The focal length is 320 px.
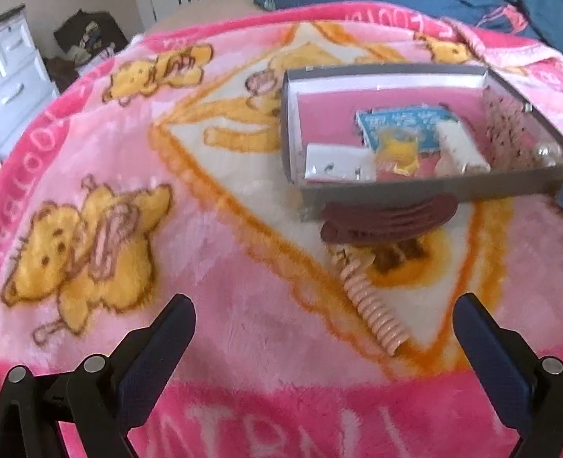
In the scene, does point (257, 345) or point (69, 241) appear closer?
point (257, 345)

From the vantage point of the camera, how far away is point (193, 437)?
155mm

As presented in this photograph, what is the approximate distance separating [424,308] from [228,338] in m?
0.131

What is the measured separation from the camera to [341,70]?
374 millimetres

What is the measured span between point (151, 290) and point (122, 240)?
62 millimetres

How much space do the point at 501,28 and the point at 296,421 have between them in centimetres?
83.1

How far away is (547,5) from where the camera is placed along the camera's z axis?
38.4cm

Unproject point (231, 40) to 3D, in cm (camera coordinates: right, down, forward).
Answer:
(-11.0, -36.9, 54.5)

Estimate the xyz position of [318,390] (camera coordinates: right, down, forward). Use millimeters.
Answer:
(19, 95, 169)

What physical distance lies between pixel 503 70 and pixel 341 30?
309 millimetres

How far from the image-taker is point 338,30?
50.5 cm

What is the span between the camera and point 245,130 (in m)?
0.351

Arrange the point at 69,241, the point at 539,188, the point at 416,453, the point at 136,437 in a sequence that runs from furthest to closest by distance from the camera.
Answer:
the point at 69,241
the point at 539,188
the point at 136,437
the point at 416,453

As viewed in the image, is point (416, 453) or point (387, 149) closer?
point (416, 453)

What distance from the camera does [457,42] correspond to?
460mm

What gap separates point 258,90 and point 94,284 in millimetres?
325

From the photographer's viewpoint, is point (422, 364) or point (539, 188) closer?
point (422, 364)

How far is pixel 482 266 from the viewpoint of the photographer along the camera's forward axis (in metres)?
0.203

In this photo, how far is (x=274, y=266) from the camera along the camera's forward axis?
231 mm

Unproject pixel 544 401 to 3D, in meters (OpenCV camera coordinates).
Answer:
(0.058, 0.042, 0.046)

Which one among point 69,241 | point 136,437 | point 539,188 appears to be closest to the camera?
point 136,437

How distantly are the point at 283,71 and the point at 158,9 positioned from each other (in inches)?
125.90

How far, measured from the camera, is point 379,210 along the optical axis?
0.800 ft
